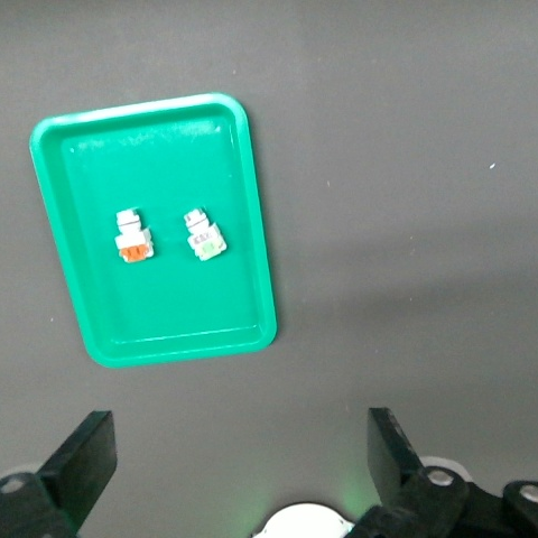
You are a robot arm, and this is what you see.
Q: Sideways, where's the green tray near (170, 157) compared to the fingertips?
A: left by 11.5 cm
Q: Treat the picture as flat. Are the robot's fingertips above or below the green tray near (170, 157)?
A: below
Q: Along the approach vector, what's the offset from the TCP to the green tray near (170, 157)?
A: about 39.8 cm
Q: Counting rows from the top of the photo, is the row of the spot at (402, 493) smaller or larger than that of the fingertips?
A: larger
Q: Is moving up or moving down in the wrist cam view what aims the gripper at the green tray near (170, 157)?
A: up
